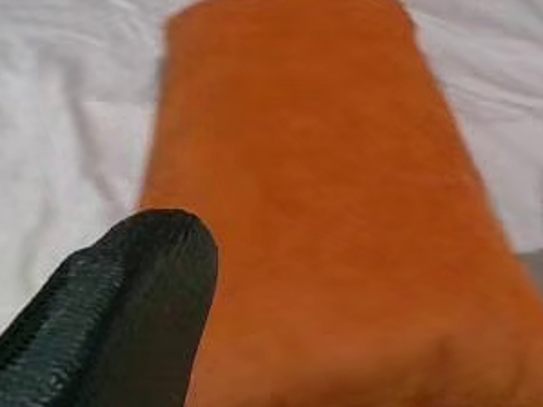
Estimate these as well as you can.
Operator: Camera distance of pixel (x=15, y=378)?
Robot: 6.6 cm
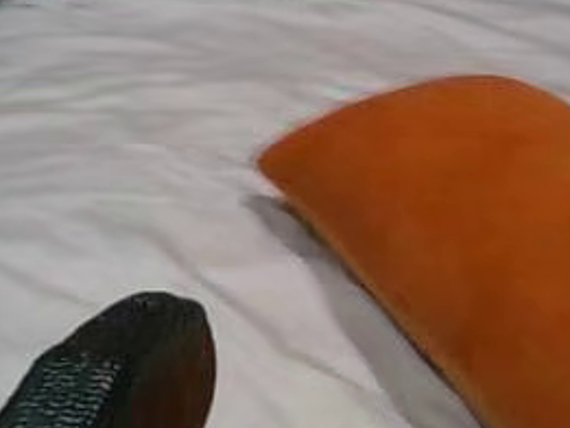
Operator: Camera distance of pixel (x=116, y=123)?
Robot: 88.7 cm
